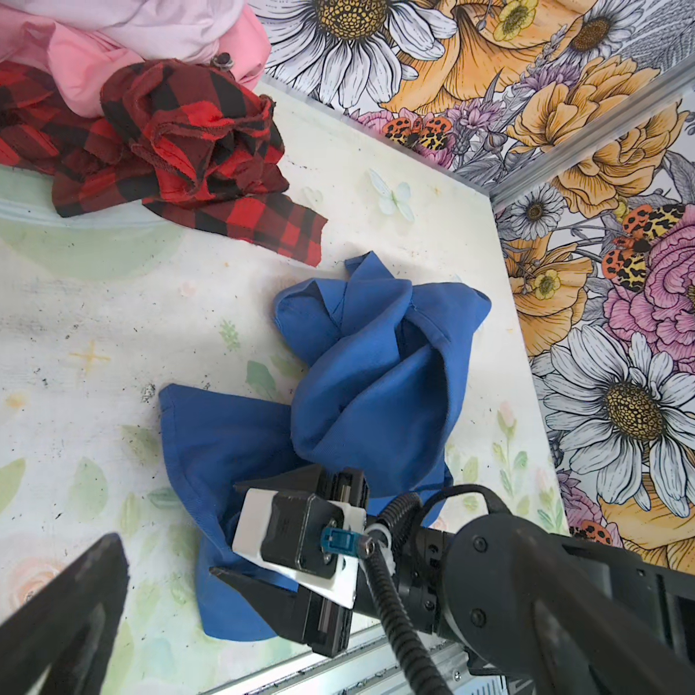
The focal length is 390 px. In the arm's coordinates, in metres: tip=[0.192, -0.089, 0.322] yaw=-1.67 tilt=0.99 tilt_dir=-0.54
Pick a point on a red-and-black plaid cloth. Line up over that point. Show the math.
Red-and-black plaid cloth: at (182, 148)
Going straight down, the gripper lands at: (120, 523)
Gap right in the image: about -0.021 m, ignoring height (the point only appears right of the landing spot because of the viewpoint)
Gap up in the image: about 0.257 m
Image right, in the arm's axes = (cos(yaw), sin(yaw)) = (cos(-1.67), sin(-1.67)) = (-0.099, -0.995)
Image up, in the arm's axes = (-sin(yaw), cos(yaw)) = (0.995, -0.099)
Move = gap right * image right + gap up * image up = -0.021 * (-0.099, -0.995) + 0.257 * (0.995, -0.099) = (0.258, -0.005) m
New position = tip + move = (0.192, -0.089) + (0.258, -0.005) = (0.450, -0.094) m
Distance to move = sqrt(0.258^2 + (-0.005)^2) = 0.258 m
Lined up before the move (within 0.02 m)? 0.258 >= 0.02, so no
